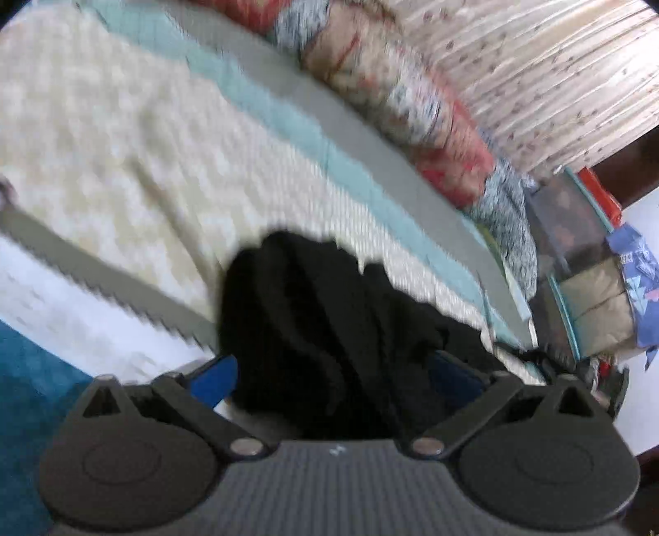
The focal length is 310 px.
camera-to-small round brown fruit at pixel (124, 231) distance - No small round brown fruit visible.
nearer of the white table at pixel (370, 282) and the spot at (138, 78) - No white table visible.
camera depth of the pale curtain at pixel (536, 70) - 87 cm.
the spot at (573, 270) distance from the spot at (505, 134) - 70 cm.
